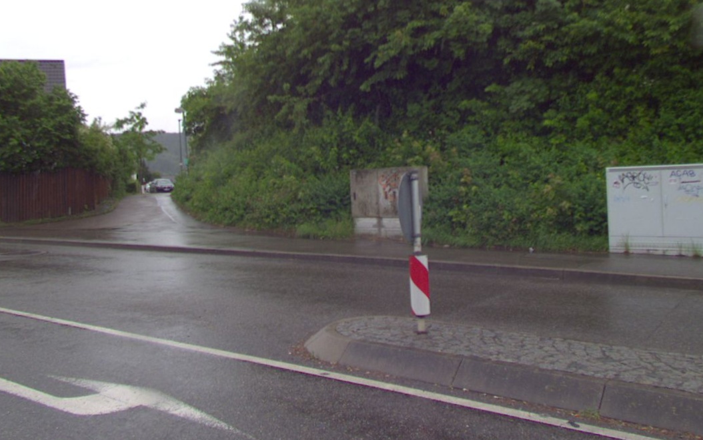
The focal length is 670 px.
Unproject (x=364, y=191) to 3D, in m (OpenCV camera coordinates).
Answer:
(0.29, -0.66, 15.64)

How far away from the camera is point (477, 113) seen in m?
16.3

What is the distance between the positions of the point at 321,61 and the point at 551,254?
7.10 m

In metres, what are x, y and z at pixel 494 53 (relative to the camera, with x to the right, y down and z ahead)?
(3.45, -3.91, 16.05)

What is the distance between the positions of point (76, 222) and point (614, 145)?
17.4 metres

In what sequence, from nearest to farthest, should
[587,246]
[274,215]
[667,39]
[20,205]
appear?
[587,246]
[667,39]
[274,215]
[20,205]

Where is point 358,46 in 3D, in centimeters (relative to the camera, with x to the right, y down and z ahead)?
(17, -428, 1669)

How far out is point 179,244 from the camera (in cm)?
1537

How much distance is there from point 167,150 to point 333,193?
112 feet

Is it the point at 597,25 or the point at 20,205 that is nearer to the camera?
the point at 597,25

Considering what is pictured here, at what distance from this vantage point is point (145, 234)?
17.9 m

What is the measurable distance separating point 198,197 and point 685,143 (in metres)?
13.7

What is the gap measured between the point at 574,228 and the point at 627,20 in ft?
15.7

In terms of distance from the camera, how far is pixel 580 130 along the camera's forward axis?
50.3ft

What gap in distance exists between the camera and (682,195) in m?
11.8

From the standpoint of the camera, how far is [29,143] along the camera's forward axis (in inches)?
857

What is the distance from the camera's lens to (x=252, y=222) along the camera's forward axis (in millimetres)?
17756

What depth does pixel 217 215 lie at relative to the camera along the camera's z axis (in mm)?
19357

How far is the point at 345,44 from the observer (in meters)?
16.4

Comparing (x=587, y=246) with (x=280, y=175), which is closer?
(x=587, y=246)

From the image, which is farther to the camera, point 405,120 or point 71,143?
point 71,143

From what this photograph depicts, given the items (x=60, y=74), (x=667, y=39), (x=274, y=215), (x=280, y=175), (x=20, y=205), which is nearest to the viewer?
(x=667, y=39)

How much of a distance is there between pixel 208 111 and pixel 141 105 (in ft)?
61.1
